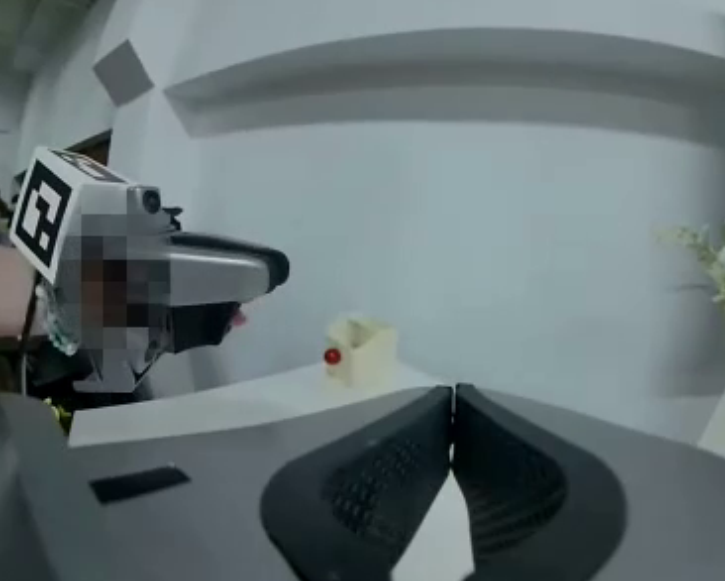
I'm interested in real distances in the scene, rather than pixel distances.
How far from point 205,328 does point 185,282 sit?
0.085 m

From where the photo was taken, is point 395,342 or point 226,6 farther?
point 226,6

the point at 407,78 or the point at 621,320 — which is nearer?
the point at 621,320

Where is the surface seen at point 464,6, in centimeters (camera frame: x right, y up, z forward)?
(17.6, 61.3, 45.1)

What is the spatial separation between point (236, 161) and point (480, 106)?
2.728ft

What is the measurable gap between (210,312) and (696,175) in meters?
0.964

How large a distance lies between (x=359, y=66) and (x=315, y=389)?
0.816m

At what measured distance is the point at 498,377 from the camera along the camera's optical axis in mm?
735

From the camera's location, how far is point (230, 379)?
1204 mm

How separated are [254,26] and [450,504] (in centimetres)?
116.8

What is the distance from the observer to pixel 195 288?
0.174 metres

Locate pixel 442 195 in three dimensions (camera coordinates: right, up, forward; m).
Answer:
(0.195, 0.239, 0.710)

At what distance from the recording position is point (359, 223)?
32.68 inches

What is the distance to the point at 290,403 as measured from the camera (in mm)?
534

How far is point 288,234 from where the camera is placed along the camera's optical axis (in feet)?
3.116

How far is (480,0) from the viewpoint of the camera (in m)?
0.432

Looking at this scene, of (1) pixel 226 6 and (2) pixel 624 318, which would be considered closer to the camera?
(2) pixel 624 318

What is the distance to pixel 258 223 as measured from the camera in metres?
1.001

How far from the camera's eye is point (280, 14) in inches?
26.22

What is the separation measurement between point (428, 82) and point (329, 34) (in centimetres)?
28.5

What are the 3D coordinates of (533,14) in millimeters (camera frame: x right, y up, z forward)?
(313, 572, 388)
